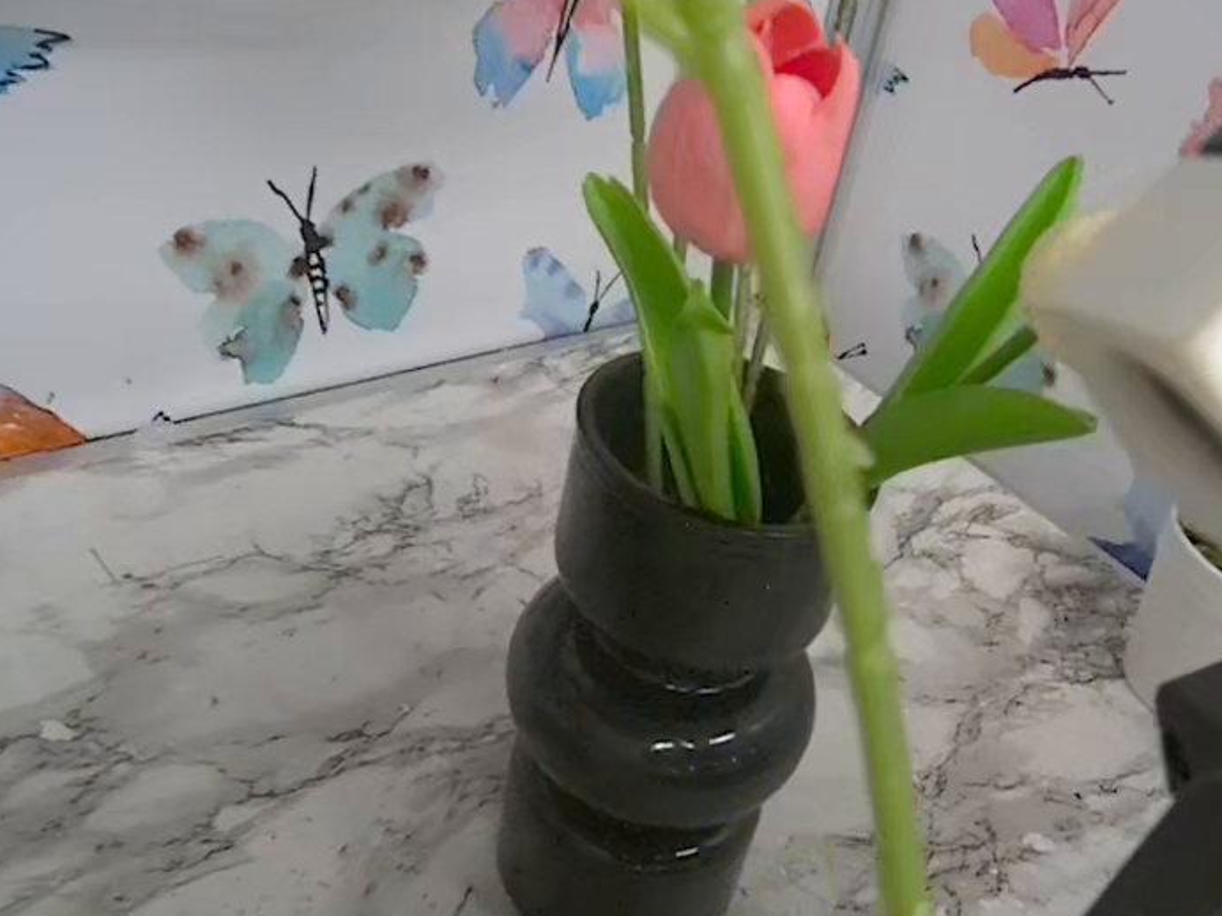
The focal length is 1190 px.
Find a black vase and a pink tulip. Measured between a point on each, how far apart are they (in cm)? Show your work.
Black vase: pixel (664, 648), depth: about 34.0 cm
Pink tulip: pixel (805, 66), depth: about 19.9 cm
Offset in the image plane: about 11.2 cm
Depth offset = 34.0 - 19.9 = 14.1 cm
Straight-line distance = sqrt(offset in the image plane^2 + depth offset^2) = sqrt(11.2^2 + 14.1^2) = 18.0 cm
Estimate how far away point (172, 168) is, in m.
0.541
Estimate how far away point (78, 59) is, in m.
0.493
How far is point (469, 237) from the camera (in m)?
0.676
